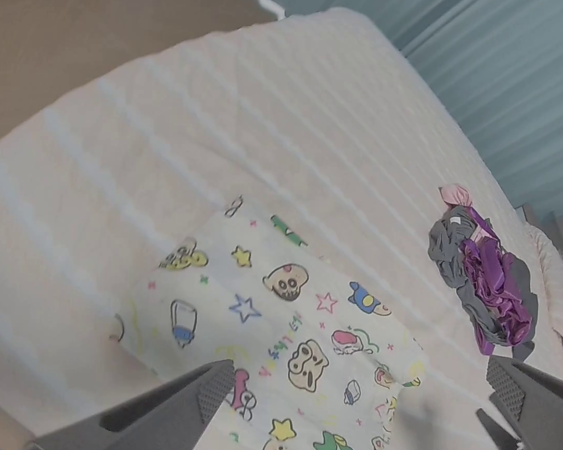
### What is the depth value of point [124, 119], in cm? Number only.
28.9

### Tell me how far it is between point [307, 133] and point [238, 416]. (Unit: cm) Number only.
39.8

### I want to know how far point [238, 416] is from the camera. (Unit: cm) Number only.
21.6

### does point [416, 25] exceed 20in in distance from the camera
Yes

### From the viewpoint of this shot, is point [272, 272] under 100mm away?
No

